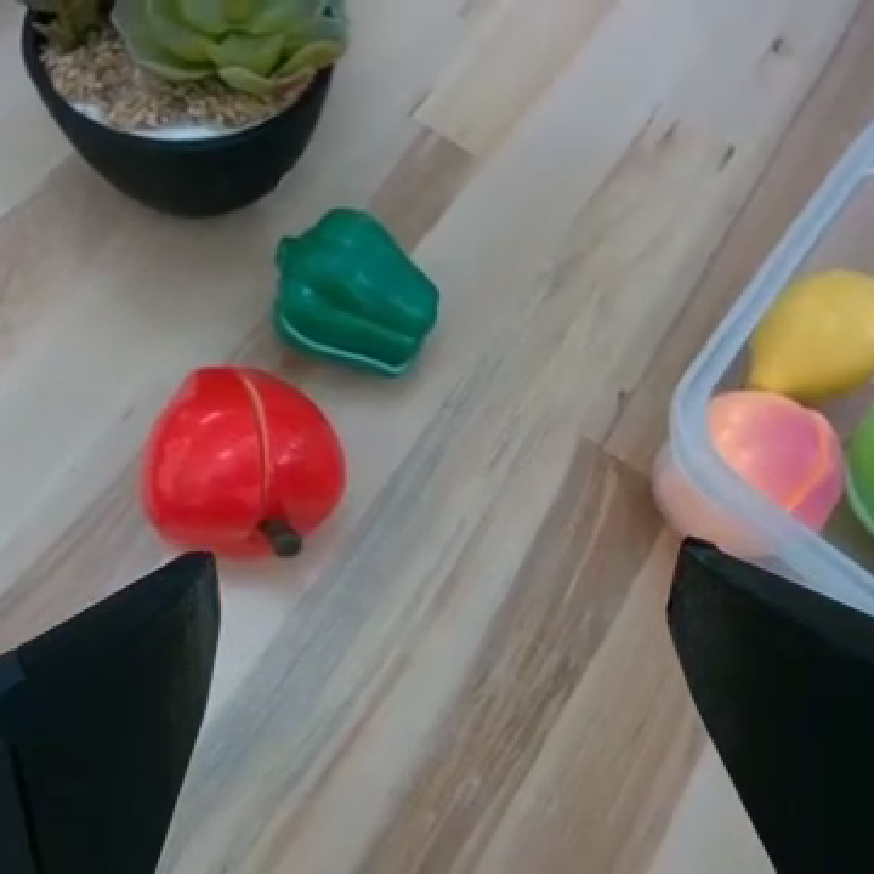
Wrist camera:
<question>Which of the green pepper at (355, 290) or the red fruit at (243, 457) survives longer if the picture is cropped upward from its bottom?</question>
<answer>the green pepper</answer>
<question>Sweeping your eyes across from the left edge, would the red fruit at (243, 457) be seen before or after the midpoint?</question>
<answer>before</answer>
